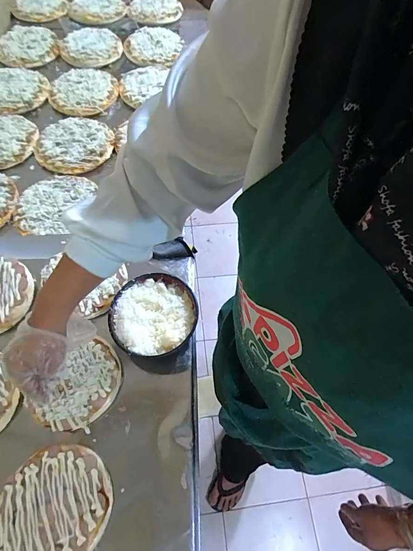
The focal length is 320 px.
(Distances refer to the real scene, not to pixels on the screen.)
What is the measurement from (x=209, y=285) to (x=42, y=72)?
1017 millimetres

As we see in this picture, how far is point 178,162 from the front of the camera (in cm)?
29.5

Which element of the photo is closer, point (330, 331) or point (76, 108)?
point (330, 331)

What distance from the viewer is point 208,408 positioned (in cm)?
126.8

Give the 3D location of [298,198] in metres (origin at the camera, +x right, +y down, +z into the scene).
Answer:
(0.061, -0.051, 0.209)

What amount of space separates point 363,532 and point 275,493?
0.792m

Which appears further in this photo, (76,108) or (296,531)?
(296,531)

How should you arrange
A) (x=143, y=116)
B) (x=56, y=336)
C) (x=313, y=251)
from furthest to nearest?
1. (x=56, y=336)
2. (x=143, y=116)
3. (x=313, y=251)

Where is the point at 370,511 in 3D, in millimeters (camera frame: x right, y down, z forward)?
(244, 350, 463)

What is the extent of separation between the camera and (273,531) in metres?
1.103

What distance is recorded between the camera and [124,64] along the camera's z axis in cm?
110.0

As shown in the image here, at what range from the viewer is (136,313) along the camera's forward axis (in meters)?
0.534

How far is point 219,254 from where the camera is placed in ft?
5.410

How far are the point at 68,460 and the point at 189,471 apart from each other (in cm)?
17.7

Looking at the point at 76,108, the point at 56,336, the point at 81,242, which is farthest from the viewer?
the point at 76,108

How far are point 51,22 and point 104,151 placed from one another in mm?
759

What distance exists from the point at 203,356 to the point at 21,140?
0.996m

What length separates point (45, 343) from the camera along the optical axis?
1.336 feet

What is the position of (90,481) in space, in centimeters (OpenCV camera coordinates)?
(-16.7, 29.7, 46.4)

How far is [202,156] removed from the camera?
11.41 inches

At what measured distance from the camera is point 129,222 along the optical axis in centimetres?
37.5

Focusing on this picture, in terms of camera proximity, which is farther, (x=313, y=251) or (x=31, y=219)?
(x=31, y=219)

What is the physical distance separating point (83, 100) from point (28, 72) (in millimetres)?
245
